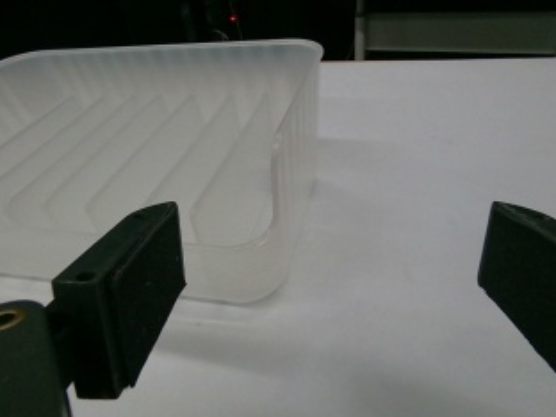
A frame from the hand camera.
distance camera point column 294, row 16 155 centimeters
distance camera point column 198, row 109 27 centimeters
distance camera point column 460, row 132 30 centimeters
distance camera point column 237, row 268 18 centimeters
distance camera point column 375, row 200 25 centimeters
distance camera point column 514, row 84 35 centimeters
